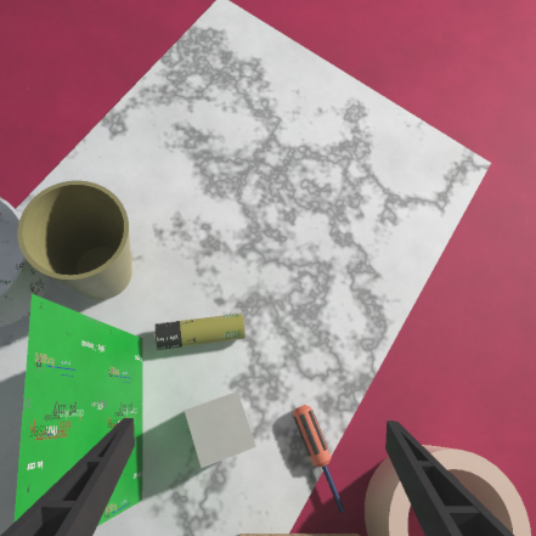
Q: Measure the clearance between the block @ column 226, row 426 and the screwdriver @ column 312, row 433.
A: 3.8 centimeters.
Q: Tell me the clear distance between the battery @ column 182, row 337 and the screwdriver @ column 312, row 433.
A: 6.8 centimeters.
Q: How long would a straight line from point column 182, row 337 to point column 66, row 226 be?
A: 12.0 centimeters.
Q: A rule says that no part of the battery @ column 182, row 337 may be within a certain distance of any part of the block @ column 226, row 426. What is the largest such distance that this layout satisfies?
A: 4.1 centimeters.
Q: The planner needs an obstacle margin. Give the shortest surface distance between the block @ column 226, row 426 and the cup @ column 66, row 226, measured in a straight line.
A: 10.4 centimeters.
